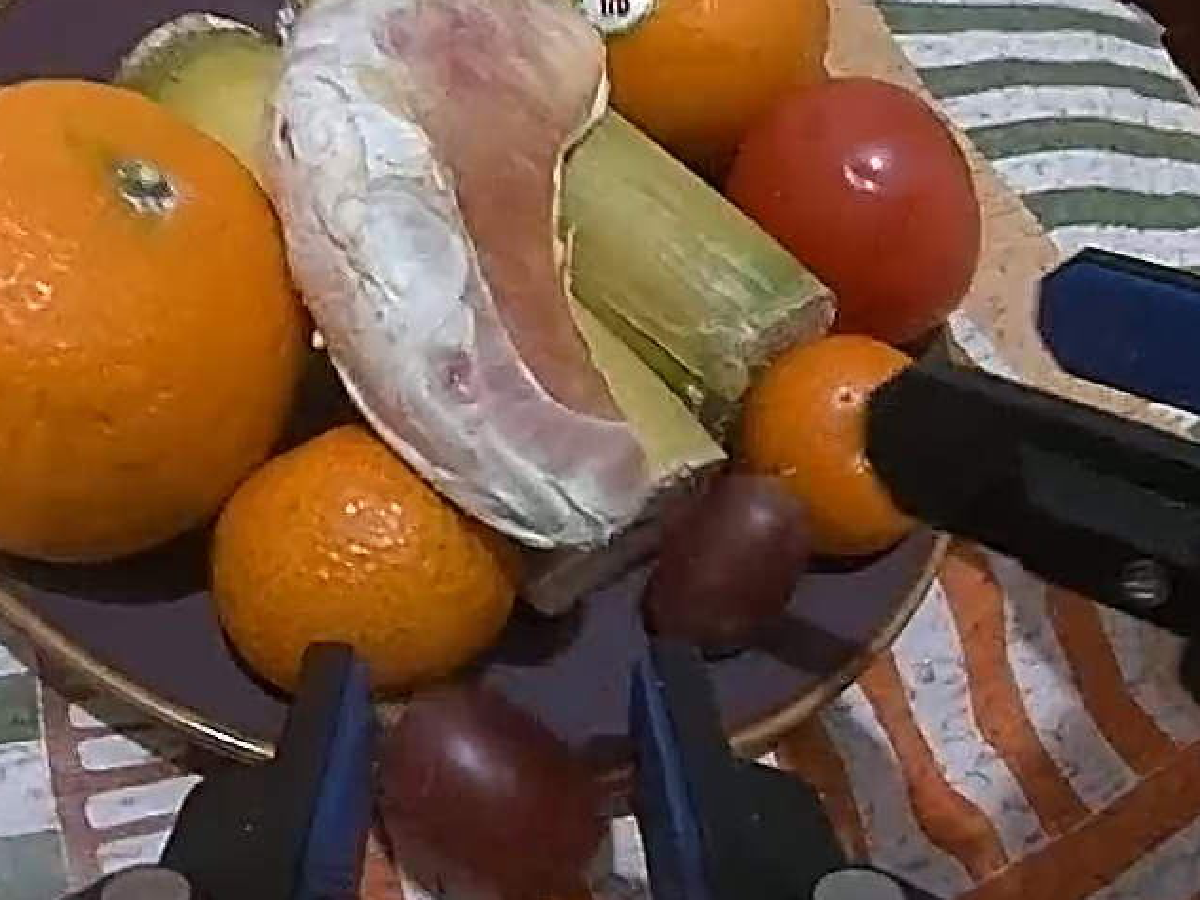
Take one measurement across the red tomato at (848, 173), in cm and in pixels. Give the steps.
Real size ≈ 4.7 cm
Opposite edges: (786, 97), (957, 306)
Size in the image = sqrt((957 - 786)^2 + (306 - 97)^2) = 270 px
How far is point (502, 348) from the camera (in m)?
0.129
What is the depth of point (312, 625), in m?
0.129
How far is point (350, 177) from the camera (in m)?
0.131
